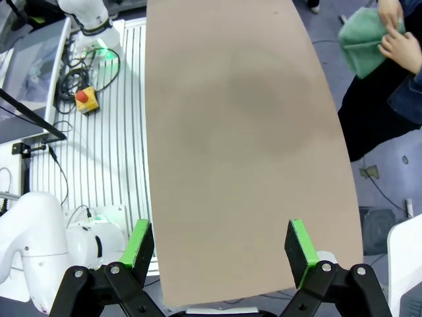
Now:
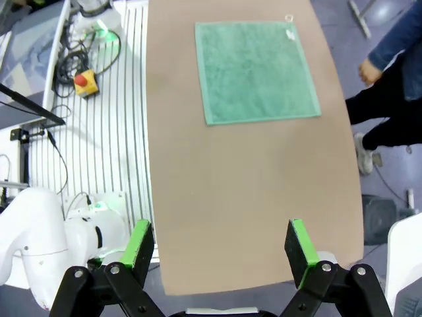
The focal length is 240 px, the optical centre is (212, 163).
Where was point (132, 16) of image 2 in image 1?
[131, 35]
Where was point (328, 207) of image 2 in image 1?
[325, 213]
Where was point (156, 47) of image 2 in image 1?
[154, 65]
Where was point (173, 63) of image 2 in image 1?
[171, 79]
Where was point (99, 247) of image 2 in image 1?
[98, 256]
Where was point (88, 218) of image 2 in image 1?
[88, 227]
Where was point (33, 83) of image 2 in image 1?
[36, 99]
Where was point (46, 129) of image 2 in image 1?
[47, 144]
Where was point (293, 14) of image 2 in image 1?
[285, 32]
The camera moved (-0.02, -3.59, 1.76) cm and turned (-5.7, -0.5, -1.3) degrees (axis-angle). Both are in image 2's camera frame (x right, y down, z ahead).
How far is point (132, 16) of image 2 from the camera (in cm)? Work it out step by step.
Same point in image 1: (131, 35)
Lens distortion: too large to triangulate
Estimated depth ≈ 82.9 cm
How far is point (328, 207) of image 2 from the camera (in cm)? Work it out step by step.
Same point in image 1: (325, 213)
Lens distortion: too large to triangulate
Estimated depth ≈ 61.3 cm
